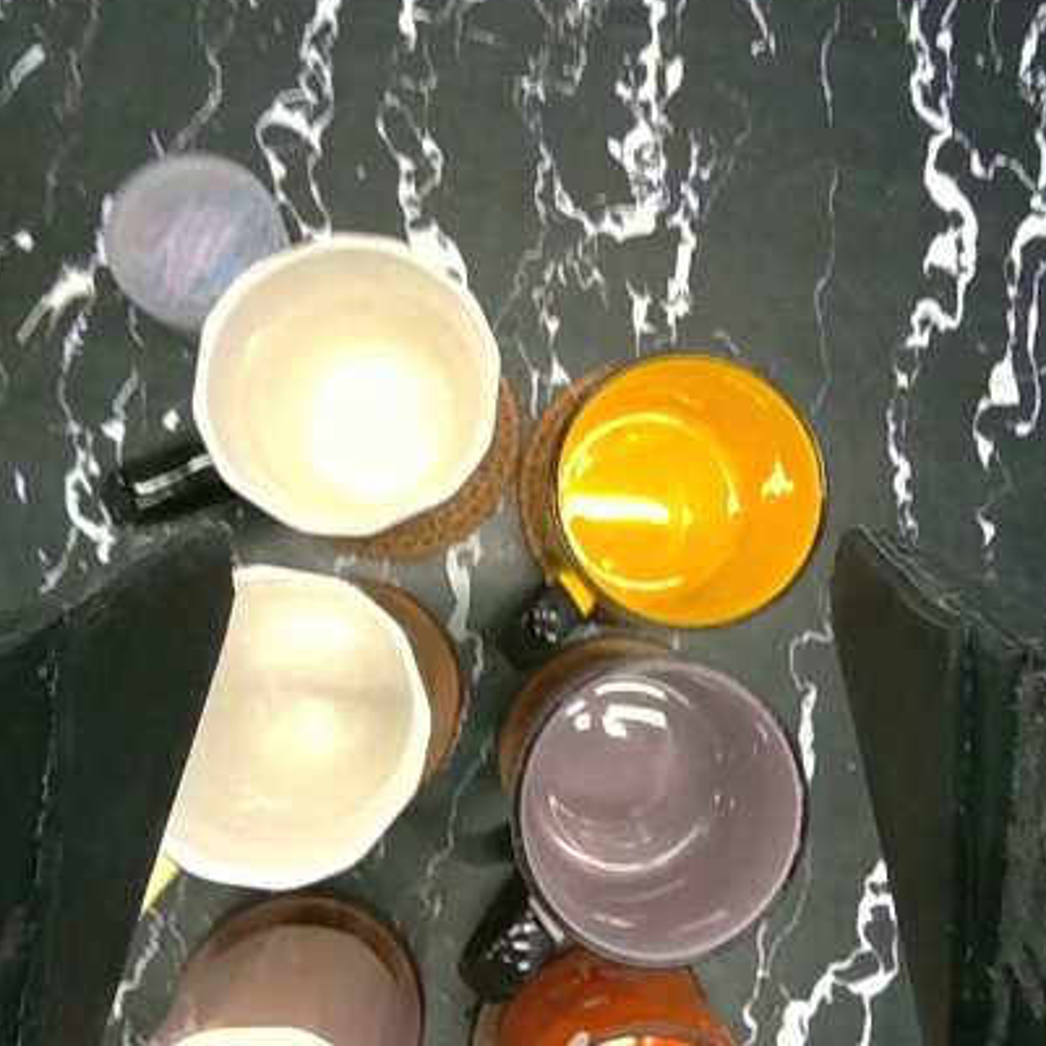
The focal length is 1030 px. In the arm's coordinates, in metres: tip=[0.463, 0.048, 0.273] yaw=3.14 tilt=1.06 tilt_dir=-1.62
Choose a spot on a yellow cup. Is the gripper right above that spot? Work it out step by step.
Yellow cup: pixel (684, 473)
Spot straight below the gripper: (494, 589)
Gap right in the picture ≈ 0.074 m
Gap up in the picture ≈ 0.044 m
Picture right, in the arm's axes = (cos(yaw), sin(yaw)) = (cos(3.14), sin(3.14)) = (-1.000, 0.002)
Picture up, in the arm's axes = (-sin(yaw), cos(yaw)) = (-0.002, -1.000)
Move = gap right × picture right + gap up × picture up = 0.074 × (-1.000, 0.002) + 0.044 × (-0.002, -1.000) = (-0.074, -0.044) m
Target = tip + move = (0.463, 0.048) + (-0.074, -0.044) = (0.389, 0.004) m
Length of the move = √((-0.074)² + (-0.044)²) = 0.086 m
Lined up (within 0.02 m)? 0.086 ≥ 0.02, so no
